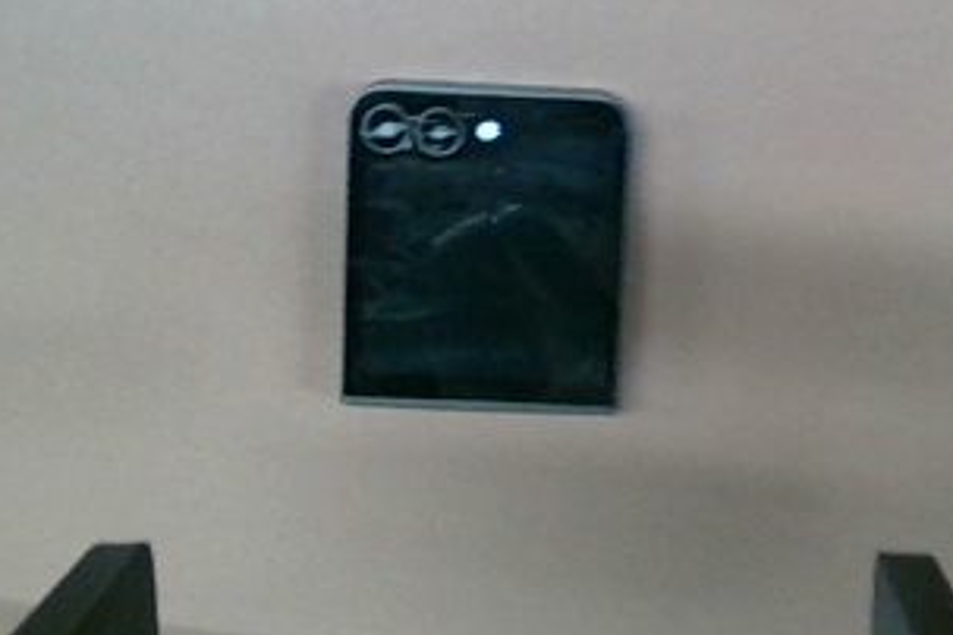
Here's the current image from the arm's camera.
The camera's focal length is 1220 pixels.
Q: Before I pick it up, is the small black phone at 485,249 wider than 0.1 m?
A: No.
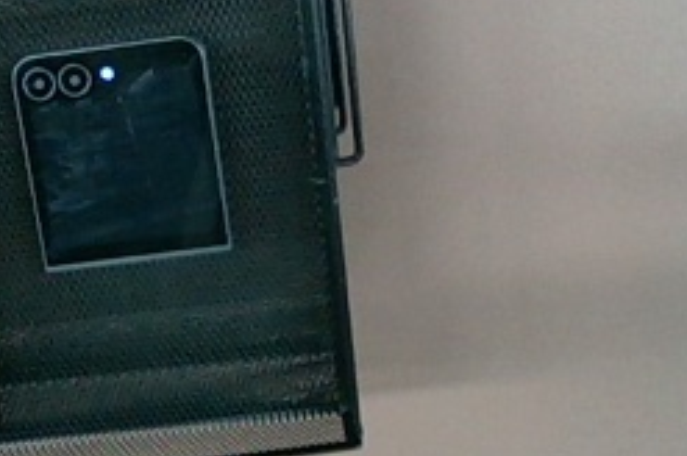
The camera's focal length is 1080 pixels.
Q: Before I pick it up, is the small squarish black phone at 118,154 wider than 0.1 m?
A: No.
